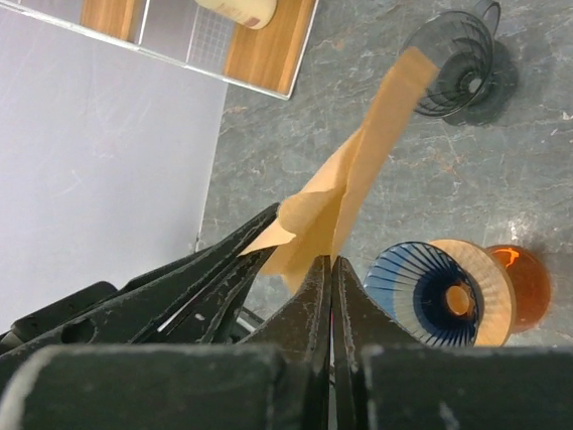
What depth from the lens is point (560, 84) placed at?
39.6 centimetres

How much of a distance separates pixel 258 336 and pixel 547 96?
440 mm

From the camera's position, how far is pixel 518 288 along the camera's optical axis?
1.243 feet

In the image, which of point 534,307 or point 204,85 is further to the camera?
point 204,85

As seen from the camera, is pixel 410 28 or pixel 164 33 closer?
pixel 410 28

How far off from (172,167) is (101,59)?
0.713 ft

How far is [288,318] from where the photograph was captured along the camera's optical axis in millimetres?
92

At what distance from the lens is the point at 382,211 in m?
0.547

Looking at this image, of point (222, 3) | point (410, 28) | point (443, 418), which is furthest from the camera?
point (222, 3)

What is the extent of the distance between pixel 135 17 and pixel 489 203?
45.4 centimetres

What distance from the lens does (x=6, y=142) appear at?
2.217ft

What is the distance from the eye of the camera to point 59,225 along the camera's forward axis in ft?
2.483

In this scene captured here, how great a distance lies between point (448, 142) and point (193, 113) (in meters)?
0.517

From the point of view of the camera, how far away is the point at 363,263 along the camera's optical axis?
56.5 cm

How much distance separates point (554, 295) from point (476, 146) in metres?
0.174

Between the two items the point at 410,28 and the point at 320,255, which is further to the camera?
the point at 410,28

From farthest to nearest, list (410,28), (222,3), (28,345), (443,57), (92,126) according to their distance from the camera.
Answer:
(92,126)
(222,3)
(410,28)
(443,57)
(28,345)

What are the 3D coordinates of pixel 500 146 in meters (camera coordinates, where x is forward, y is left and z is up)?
(0.437, -0.227, 0.073)

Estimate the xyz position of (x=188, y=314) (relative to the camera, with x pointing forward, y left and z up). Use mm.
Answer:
(145, 31, -32)

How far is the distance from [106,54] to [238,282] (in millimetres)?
682

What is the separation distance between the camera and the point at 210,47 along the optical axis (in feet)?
2.560

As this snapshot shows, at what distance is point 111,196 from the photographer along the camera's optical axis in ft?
2.609

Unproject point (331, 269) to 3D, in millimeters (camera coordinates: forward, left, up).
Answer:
(131, -14, -16)
